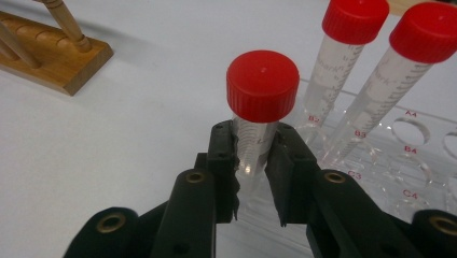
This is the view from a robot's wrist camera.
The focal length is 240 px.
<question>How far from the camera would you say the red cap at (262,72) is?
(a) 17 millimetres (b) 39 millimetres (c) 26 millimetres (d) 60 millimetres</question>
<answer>d</answer>
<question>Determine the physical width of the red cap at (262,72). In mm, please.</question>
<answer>17 millimetres</answer>
